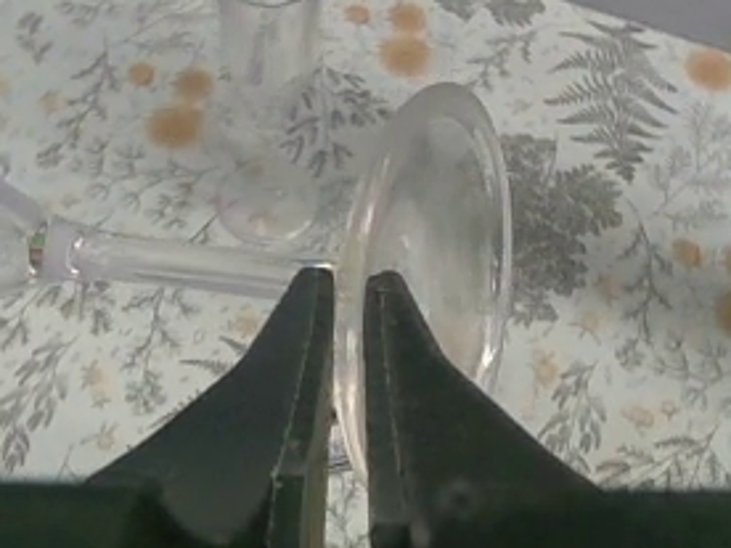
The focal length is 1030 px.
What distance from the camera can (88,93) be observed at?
0.729 m

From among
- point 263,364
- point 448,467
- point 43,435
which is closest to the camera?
point 448,467

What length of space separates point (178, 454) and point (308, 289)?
0.051 metres

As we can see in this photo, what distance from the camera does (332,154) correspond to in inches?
28.26

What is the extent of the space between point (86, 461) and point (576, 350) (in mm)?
301

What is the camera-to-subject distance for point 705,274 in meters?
0.690

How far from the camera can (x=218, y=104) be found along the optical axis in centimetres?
73.2

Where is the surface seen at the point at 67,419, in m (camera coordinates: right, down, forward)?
(-0.172, 0.083, 0.607)

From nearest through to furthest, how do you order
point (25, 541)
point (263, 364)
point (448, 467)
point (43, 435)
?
point (25, 541)
point (448, 467)
point (263, 364)
point (43, 435)

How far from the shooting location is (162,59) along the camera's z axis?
2.463 feet

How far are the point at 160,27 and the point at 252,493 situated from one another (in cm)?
73.5

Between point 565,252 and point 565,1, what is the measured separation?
24.0 centimetres

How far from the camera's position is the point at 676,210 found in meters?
0.716

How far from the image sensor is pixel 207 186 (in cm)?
69.7

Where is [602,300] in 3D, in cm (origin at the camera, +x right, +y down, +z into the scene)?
(15.4, 1.6, 67.5)

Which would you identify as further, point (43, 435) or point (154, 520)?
point (43, 435)

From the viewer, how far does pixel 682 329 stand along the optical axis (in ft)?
2.190

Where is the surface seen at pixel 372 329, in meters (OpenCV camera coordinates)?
(0.001, 0.006, 0.121)

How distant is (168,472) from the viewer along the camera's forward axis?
0.080 meters

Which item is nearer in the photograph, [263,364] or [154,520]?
[154,520]

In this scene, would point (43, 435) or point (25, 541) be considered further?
point (43, 435)

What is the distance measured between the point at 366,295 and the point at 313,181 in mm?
575

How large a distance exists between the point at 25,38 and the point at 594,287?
0.448 m
